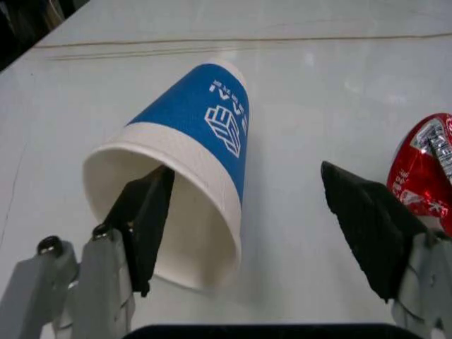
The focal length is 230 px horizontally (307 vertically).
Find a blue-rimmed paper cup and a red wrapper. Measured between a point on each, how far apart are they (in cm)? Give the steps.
Blue-rimmed paper cup: at (192, 131), depth ≈ 11.0 cm
Red wrapper: at (419, 176), depth ≈ 13.8 cm
Gap in the image plane ≈ 13.7 cm
Depth gap = 13.8 - 11.0 = 2.8 cm
Straight-line distance = sqrt(gap in the image plane^2 + depth gap^2) = sqrt(13.7^2 + 2.8^2) = 14.0 cm
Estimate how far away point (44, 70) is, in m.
0.30
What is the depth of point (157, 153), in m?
0.10
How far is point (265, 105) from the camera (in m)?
0.24
